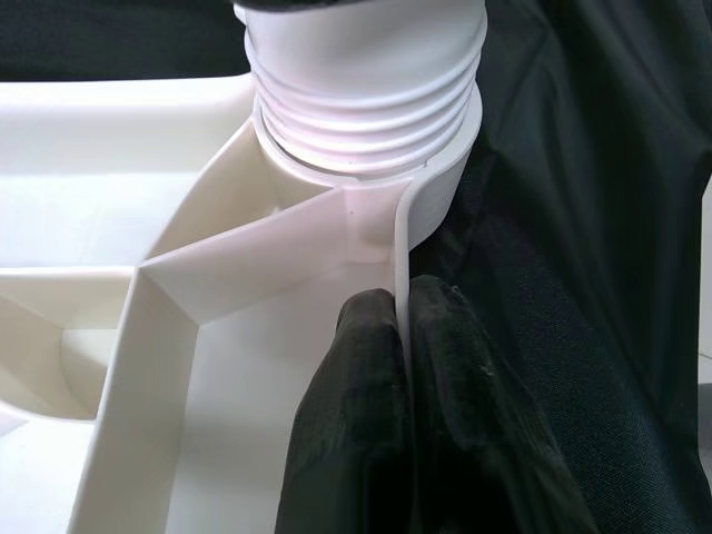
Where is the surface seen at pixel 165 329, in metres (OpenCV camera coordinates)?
(-0.053, 0.017, 0.124)

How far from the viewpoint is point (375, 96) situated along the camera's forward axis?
0.284ft

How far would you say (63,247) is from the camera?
16.7 cm

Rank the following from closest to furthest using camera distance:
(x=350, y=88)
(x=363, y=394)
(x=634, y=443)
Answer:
(x=363, y=394) → (x=350, y=88) → (x=634, y=443)

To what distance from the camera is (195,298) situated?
13.1 centimetres

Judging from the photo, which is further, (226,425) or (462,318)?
(226,425)

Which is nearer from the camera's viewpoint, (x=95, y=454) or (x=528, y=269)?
(x=95, y=454)

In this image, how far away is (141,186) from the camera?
177 mm

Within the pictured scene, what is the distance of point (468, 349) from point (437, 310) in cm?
1.1

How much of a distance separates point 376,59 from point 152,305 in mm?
84

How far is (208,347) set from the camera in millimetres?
138

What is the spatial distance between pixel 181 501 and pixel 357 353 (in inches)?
3.07

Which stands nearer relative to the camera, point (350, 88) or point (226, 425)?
point (350, 88)

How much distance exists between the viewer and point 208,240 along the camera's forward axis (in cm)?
11.3

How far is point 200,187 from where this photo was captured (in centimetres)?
13.9

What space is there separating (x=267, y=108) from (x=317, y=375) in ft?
0.21

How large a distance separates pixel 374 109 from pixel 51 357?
0.13 metres

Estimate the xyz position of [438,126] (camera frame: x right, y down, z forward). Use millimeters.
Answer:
(17, -31, 100)

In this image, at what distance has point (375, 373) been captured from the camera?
63mm

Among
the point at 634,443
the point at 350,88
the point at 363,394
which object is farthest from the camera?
the point at 634,443

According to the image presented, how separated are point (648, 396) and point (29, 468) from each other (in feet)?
0.55

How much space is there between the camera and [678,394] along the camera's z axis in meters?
0.12

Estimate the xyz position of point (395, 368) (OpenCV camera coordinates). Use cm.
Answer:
(0.5, 1.5, 6.4)
